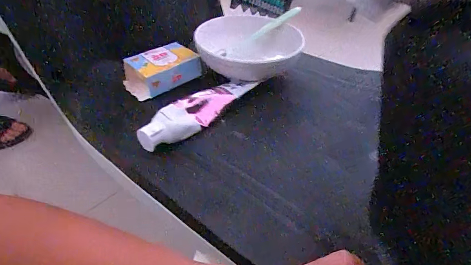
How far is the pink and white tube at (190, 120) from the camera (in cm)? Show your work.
Endpoints: (138, 142), (260, 82)
True size ≈ 18.4 cm
Apparent size = √((260 − 138)² + (142 − 82)²) = 136 px
Focal length ≈ 310 px
Distance from the camera = focal length × true size / apparent size = 310 × 18.4 / 136 = 41.9 cm
